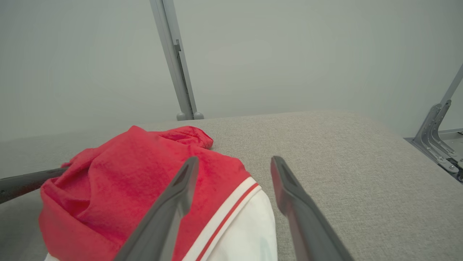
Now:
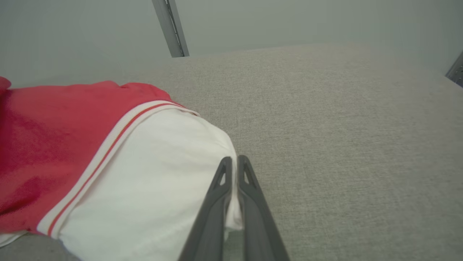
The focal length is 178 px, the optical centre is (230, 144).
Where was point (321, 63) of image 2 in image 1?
[304, 133]
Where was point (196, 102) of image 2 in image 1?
hidden
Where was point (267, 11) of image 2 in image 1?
[263, 80]
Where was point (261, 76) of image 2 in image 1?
[258, 145]
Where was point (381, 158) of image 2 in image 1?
[347, 217]
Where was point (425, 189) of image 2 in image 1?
[379, 242]
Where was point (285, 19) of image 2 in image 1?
[277, 86]
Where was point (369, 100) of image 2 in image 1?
[340, 168]
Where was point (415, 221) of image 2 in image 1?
out of view
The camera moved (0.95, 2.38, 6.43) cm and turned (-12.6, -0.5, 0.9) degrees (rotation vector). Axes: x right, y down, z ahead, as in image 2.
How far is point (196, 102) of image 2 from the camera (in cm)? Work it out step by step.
Match in image 1: hidden, so can't triangulate
Estimated depth ≈ 20.9 cm
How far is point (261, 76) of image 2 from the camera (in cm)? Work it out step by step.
Match in image 1: (258, 145)
Lens distortion: small
Corrected for the turn = (258, 145) rotated by (12.6, 0.5, -0.9) degrees = (260, 105)
Disparity in y = 105 − 76 = 29 px
Pixels from centre = 105 − 144 = -39 px
Depth = (focal length × move down − pixels from centre × move ahead) ÷ disparity = (178 × 2.38 − (-39) × 6.43) ÷ 29 = (423.64 − (-250.77)) ÷ 29 = 674.41 ÷ 29 = 23.3 cm
